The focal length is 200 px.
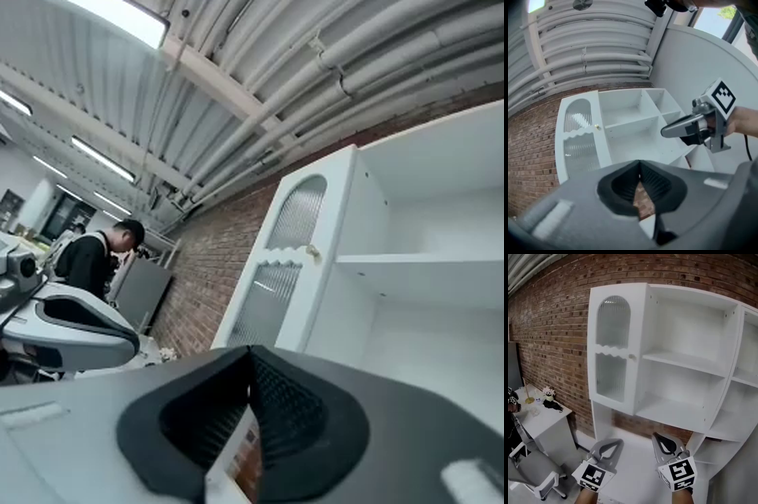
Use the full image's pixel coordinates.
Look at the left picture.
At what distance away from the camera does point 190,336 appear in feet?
4.731

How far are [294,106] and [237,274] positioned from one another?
128.1cm

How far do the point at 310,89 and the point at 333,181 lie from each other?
1.182 m

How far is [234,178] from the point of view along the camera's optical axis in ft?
6.221

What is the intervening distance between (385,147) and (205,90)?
140.8cm

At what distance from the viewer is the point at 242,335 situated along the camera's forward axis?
0.493 m

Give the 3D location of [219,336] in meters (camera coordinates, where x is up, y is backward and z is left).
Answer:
(-0.237, -0.551, 0.092)

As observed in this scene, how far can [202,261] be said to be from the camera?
78.94 inches

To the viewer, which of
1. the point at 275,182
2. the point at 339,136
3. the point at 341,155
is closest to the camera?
the point at 341,155

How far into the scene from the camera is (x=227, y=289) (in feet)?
4.328

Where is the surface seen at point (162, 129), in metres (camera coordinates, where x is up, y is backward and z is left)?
(1.494, -2.172, 1.100)

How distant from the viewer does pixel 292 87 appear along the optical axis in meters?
0.885

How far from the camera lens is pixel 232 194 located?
2284mm

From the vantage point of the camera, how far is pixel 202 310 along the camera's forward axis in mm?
1484

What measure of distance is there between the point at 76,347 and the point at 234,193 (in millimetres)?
2254

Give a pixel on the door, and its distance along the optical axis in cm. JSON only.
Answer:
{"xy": [276, 266], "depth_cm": 51.0}

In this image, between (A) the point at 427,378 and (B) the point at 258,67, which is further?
(B) the point at 258,67
